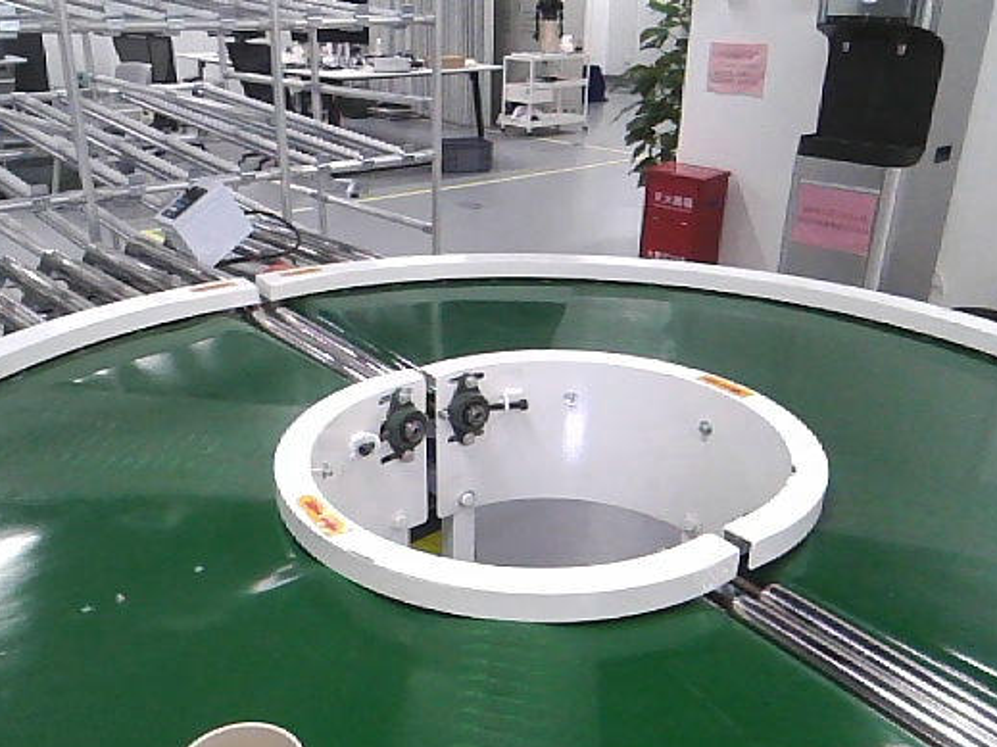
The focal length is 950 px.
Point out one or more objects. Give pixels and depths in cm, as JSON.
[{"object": "green circular conveyor belt", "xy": [58, 580], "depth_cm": 93.3}, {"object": "white control box", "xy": [208, 225], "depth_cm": 206.1}, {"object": "white inner conveyor ring", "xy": [504, 484], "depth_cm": 142.7}, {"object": "steel roller rack", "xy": [81, 148], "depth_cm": 230.4}, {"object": "grey water dispenser", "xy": [871, 198], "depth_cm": 324.1}]
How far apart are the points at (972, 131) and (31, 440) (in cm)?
329.0
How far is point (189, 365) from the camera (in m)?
1.449
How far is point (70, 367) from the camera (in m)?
1.461
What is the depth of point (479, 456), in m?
1.401
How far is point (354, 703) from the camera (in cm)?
76.7
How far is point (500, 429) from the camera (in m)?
1.392
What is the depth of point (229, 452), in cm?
116.8
